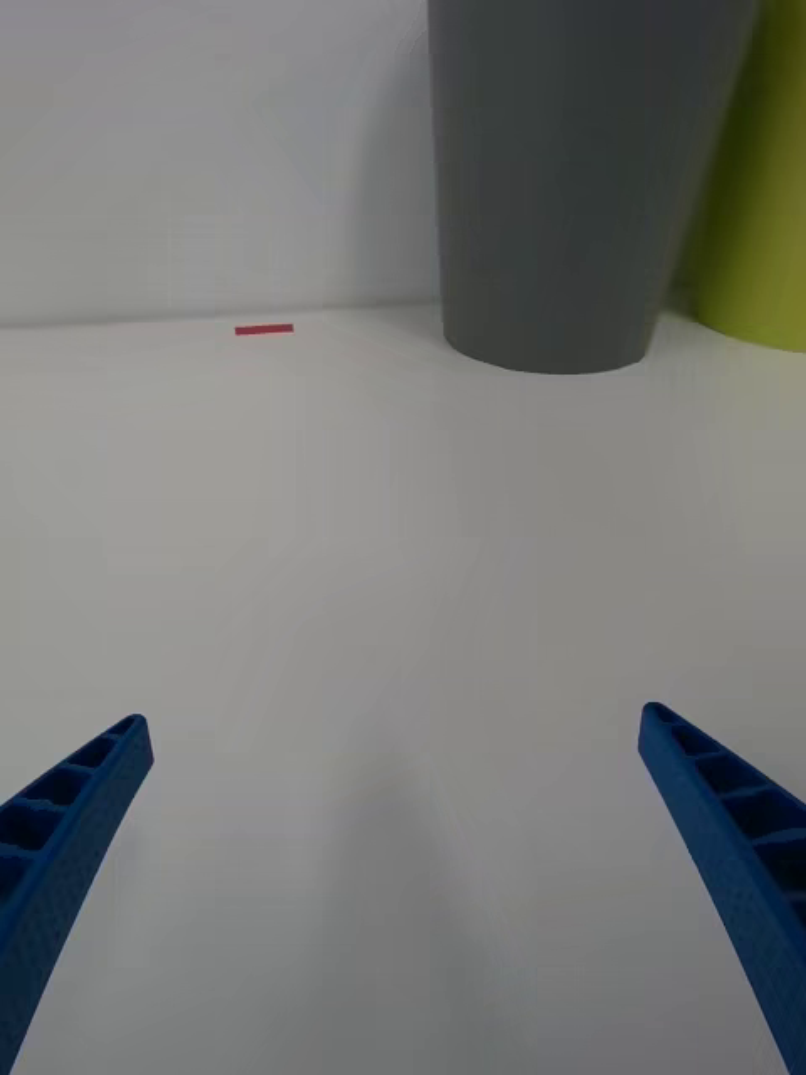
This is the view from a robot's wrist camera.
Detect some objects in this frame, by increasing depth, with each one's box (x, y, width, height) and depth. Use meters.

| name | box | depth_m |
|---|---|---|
| gray cup | [430, 0, 327, 373] | 0.361 |
| yellow-green cup | [693, 0, 113, 351] | 0.483 |

